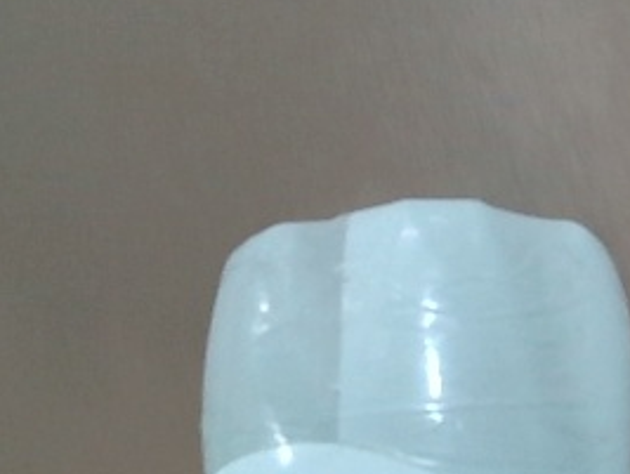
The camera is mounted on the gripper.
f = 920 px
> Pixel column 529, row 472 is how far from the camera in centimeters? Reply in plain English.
About 11.8 cm.
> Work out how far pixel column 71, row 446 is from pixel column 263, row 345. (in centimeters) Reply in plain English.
Looks like 10.5 cm.
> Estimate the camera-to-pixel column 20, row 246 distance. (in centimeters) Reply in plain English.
It's about 23.3 cm away.
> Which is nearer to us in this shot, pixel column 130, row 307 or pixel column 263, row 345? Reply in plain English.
Pixel column 263, row 345 is the nearer one.
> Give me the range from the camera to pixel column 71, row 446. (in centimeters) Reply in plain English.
Somewhere near 22.0 cm.
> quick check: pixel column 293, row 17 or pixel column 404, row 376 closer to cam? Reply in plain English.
Going with pixel column 404, row 376.
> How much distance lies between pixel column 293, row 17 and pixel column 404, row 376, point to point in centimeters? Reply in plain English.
Roughly 13.2 cm in a straight line.
